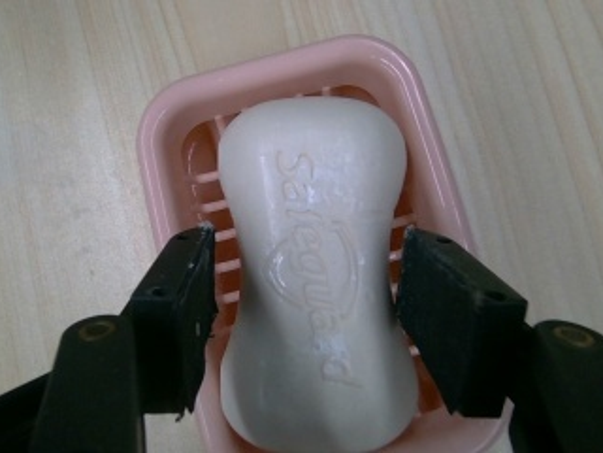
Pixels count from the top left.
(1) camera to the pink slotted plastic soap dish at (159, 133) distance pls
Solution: Its depth is about 0.113 m.
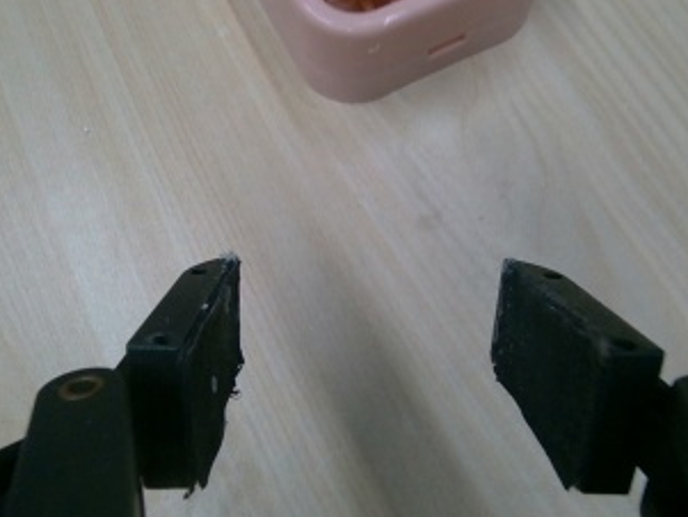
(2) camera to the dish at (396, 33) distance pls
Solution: Its depth is about 0.143 m.
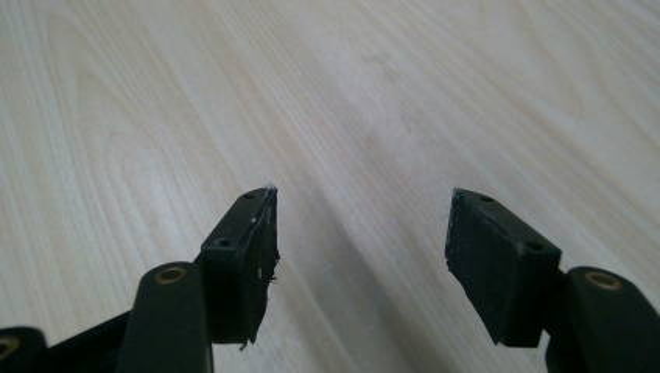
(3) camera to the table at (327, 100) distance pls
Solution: Its depth is about 0.146 m.
